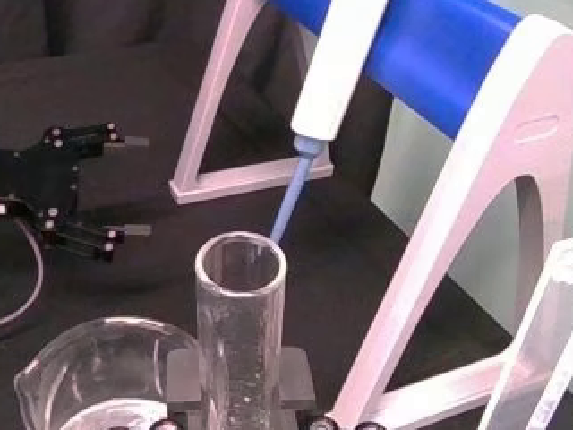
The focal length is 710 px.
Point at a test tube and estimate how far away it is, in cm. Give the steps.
Pixel: (242, 267)
Edges: (201, 372), (278, 372)
Span in the image = 278 - 201 = 77 px
Physical span: about 1.5 cm
Depth = focal length * physical span / span in the image = 710 * 1.5 / 77 = 13.8 cm
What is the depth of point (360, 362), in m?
0.423
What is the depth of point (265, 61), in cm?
99.9
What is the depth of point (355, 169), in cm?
107.1
